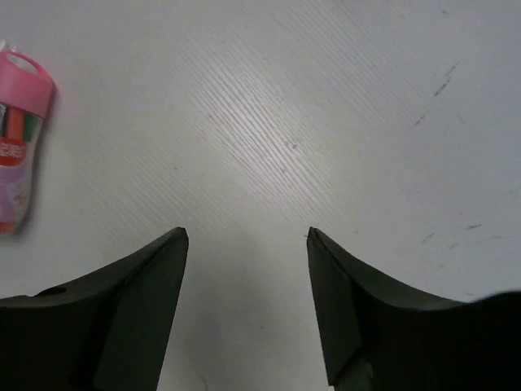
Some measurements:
Q: The pink cap at pixel x=26, y=85: nearer than 0.09 m to the end effector's fingertips?
A: no
